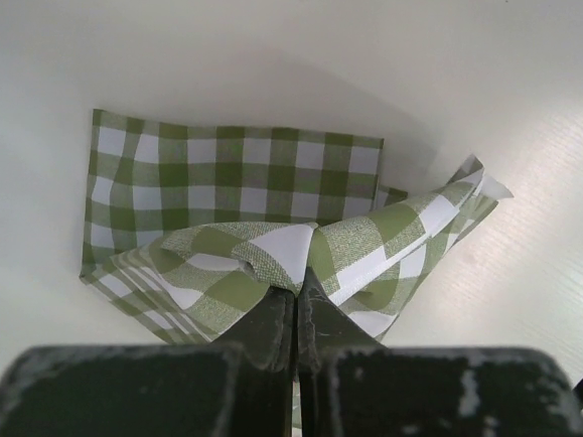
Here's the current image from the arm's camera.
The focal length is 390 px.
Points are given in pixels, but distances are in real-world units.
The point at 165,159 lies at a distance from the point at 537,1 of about 35.5 centimetres.
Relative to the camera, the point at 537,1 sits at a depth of 32.3 centimetres.
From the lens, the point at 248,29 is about 34.8 centimetres away.
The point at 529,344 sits 39.8 centimetres from the camera.
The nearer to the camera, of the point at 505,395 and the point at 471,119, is the point at 505,395.
